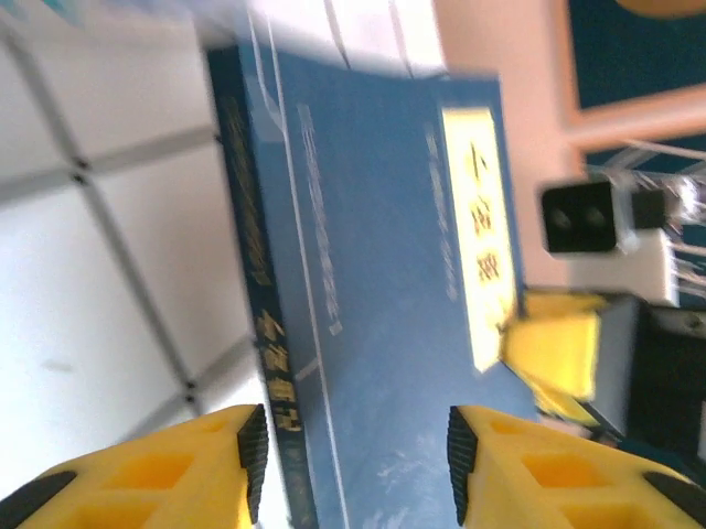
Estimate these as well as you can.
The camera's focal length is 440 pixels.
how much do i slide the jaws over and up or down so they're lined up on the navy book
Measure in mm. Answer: Correction is 3 millimeters to the right and 40 millimeters up.
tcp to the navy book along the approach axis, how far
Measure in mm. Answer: The navy book: 52 millimeters.
